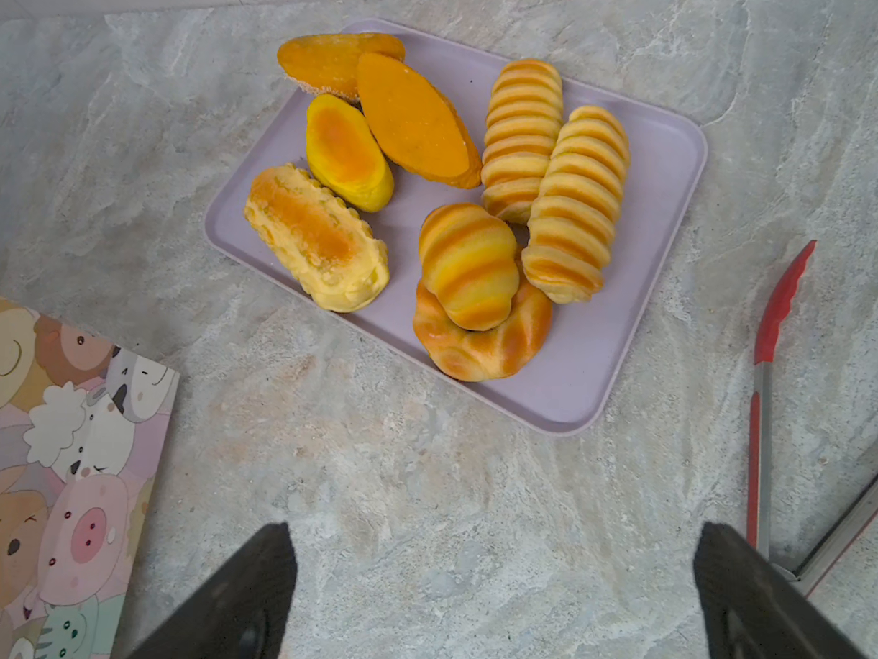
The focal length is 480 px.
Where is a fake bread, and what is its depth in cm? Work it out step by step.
Position in the image: (467, 266)
Edge pixels: (421, 269), (516, 265)
Size in pixels = sqrt((516 - 421)^2 + (269 - 265)^2) = 95 px
Physical size ≈ 6.4 cm
Depth = focal length * physical size / size in pixels = 480 * 6.4 / 95 = 32.3 cm
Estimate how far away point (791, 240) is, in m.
0.37
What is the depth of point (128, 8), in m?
0.61
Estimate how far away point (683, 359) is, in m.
0.35
